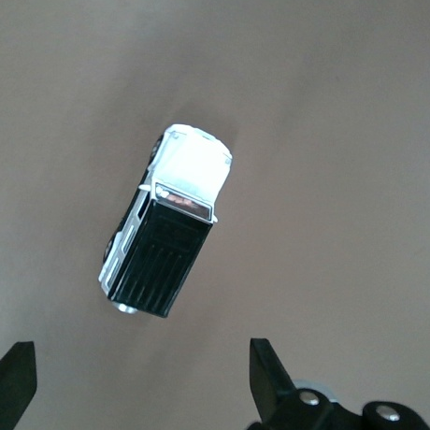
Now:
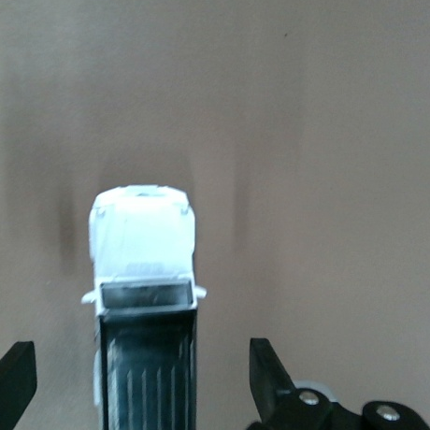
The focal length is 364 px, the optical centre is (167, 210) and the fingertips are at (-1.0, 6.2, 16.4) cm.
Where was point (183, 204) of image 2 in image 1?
[229, 157]
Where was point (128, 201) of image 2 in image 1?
[196, 137]
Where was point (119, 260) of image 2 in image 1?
[173, 172]
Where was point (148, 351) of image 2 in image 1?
[170, 237]
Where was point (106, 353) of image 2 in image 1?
[146, 223]
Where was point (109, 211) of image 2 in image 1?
[181, 137]
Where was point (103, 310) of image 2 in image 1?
[155, 198]
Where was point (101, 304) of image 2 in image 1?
[154, 194]
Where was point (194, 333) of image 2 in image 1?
[202, 242]
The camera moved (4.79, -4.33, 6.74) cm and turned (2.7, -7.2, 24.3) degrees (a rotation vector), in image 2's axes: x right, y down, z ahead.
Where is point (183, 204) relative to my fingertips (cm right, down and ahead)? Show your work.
Match in image 1: (229, 157)
Lens distortion: small
Corrected for the turn = (229, 157) rotated by (-2.7, 7.2, -24.3) degrees = (251, 142)
Disparity in x = 251 - 183 = 68 px
Pixels from centre = 251 - 167 = 84 px
Depth = (focal length × move right - pixels from centre × move ahead) / disparity = (364 × 4.79 - 84 × 6.74) / 68 = (1743.56 - 566.16) / 68 = 1177.4 / 68 = 17.3 cm
Right of the camera = (x - centre x) × depth / focal length = (183 - 167) × 17.3 / 364 = 0.8 cm
Down from the camera = (y - centre y) × depth / focal length = (204 - 210) × 17.3 / 364 = -0.3 cm
Offset = (right, down, depth) - fingertips = (0.8, -0.3, 17.3) - (-1.0, 6.2, 16.4) = (1.8, -6.5, 0.9) cm
Between the fingers? no
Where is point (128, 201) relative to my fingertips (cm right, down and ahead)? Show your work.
Match in image 1: (196, 137)
Lens distortion: small
Corrected for the turn = (196, 137) rotated by (-2.7, 7.2, -24.3) degrees = (211, 138)
Disparity in x = 211 - 128 = 83 px
Pixels from centre = 211 - 167 = 44 px
Depth = (focal length × move right - pixels from centre × move ahead) / disparity = (364 × 4.79 - 44 × 6.74) / 83 = (1743.56 - 296.56) / 83 = 1447 / 83 = 17.4 cm
Right of the camera = (x - centre x) × depth / focal length = (128 - 167) × 17.4 / 364 = -1.9 cm
Down from the camera = (y - centre y) × depth / focal length = (201 - 210) × 17.4 / 364 = -0.4 cm
Offset = (right, down, depth) - fingertips = (-1.9, -0.4, 17.4) - (-1.0, 6.2, 16.4) = (-0.9, -6.6, 1.0) cm
Between the fingers? no
